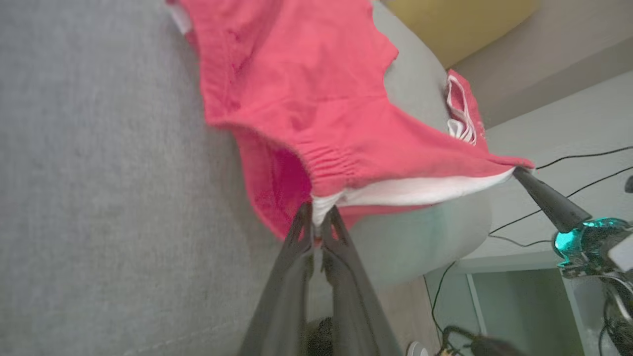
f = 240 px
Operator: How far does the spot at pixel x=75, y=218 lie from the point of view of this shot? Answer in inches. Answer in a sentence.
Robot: The z-distance from the camera to the spot at pixel x=75, y=218 is 4.3 inches.
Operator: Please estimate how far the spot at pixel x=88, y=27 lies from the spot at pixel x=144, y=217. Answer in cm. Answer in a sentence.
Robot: A straight line from the spot at pixel x=88, y=27 to the spot at pixel x=144, y=217 would be 10.7 centimeters long.
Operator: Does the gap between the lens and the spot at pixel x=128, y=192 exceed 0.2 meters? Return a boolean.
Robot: False
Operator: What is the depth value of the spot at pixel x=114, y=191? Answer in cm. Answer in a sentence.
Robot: In this image, the depth of the spot at pixel x=114, y=191 is roughly 11.9 centimeters.
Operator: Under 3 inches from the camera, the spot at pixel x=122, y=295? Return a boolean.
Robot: False
